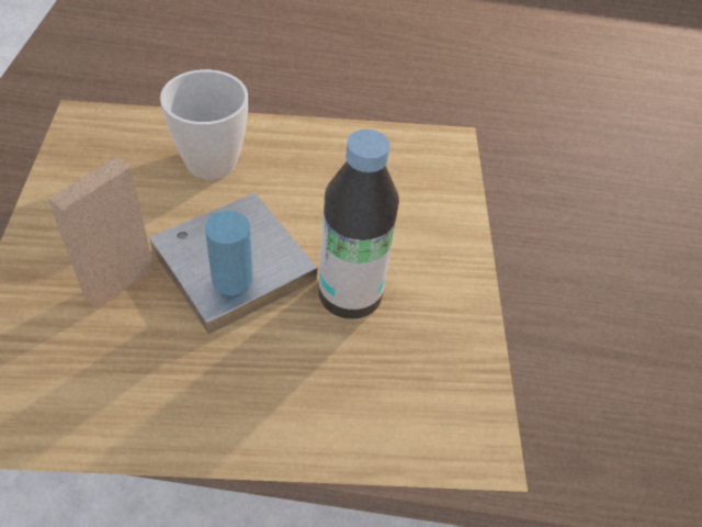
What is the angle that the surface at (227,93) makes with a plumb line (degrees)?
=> 6 degrees
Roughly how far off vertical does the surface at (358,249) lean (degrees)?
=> 0 degrees
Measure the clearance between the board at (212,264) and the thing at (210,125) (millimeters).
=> 43 mm
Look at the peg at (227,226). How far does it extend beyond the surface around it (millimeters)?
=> 66 mm
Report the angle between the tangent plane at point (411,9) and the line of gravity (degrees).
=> 90 degrees
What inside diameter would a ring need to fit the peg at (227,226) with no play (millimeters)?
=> 35 mm
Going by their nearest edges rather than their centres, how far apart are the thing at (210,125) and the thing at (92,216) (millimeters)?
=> 97 mm
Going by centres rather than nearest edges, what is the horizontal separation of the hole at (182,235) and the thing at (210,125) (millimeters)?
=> 114 mm
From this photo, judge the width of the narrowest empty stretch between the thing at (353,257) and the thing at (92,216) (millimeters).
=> 146 mm
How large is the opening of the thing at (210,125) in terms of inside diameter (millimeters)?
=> 73 mm
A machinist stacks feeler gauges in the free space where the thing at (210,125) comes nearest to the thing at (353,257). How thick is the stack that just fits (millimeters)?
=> 142 mm
